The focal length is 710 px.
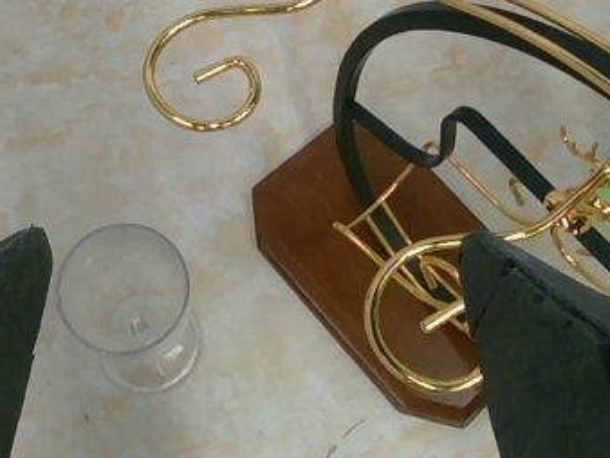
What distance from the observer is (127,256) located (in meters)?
0.29

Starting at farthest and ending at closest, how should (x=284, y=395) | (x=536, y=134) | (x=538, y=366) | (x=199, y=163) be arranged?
(x=536, y=134) → (x=199, y=163) → (x=284, y=395) → (x=538, y=366)

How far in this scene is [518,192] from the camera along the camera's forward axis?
1.785 feet

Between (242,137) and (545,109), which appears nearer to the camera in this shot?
(242,137)

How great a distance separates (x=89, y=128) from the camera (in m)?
0.51

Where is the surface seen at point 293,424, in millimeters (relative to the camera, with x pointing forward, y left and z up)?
(484, 9, -129)

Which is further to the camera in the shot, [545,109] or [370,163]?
[545,109]

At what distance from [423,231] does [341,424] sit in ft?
0.48

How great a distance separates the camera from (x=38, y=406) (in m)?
0.46

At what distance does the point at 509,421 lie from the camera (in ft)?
0.42

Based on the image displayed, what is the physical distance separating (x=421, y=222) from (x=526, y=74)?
0.17 metres

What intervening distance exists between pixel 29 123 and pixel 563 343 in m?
0.48

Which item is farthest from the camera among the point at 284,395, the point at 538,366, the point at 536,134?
the point at 536,134

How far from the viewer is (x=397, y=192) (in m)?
0.53

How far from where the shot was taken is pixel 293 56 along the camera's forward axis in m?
0.55

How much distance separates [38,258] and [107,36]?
0.44 metres

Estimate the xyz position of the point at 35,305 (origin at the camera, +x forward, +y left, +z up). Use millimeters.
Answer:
(139, 54, -15)

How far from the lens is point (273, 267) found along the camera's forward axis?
1.661 ft

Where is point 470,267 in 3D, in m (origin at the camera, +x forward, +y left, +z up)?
(0.148, -0.033, -0.008)

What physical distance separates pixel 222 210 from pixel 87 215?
0.319 ft

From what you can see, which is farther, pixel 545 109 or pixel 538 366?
pixel 545 109

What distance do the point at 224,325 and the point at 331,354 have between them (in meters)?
0.08

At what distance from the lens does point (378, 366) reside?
19.31 inches
